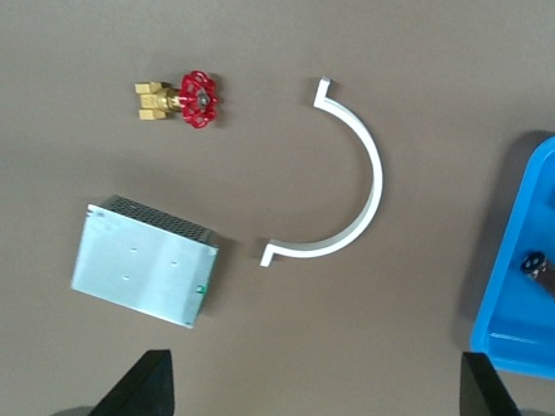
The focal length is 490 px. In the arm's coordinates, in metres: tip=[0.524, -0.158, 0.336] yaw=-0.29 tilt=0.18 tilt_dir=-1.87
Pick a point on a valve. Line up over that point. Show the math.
Valve: pixel (196, 100)
Going straight down, the gripper lands at: (336, 166)
Error right in the picture ≈ -0.123 m
Error up in the picture ≈ 0.072 m
Picture right, in the arm's axes = (cos(yaw), sin(yaw)) = (cos(-0.29), sin(-0.29)) = (0.958, -0.286)
Picture up, in the arm's axes = (-sin(yaw), cos(yaw)) = (0.286, 0.958)
Move = error right × picture right + error up × picture up = -0.123 × (0.958, -0.286) + 0.072 × (0.286, 0.958) = (-0.097, 0.104) m
Target = tip + move = (0.524, -0.158) + (-0.097, 0.104) = (0.427, -0.054) m
Length of the move = √((-0.097)² + 0.104²) = 0.142 m
Lined up before moving (within 0.02 m)? 0.142 ≥ 0.02, so no
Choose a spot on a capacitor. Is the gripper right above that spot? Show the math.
Capacitor: pixel (537, 266)
Going straight down, the gripper lands at: (336, 166)
Error right in the picture ≈ 0.203 m
Error up in the picture ≈ -0.103 m
Picture right, in the arm's axes = (cos(yaw), sin(yaw)) = (cos(-0.29), sin(-0.29)) = (0.958, -0.286)
Picture up, in the arm's axes = (-sin(yaw), cos(yaw)) = (0.286, 0.958)
Move = error right × picture right + error up × picture up = 0.203 × (0.958, -0.286) + (-0.103) × (0.286, 0.958) = (0.165, -0.157) m
Target = tip + move = (0.524, -0.158) + (0.165, -0.157) = (0.689, -0.315) m
Length of the move = √(0.165² + (-0.157)²) = 0.228 m
Lined up (within 0.02 m)? 0.228 ≥ 0.02, so no
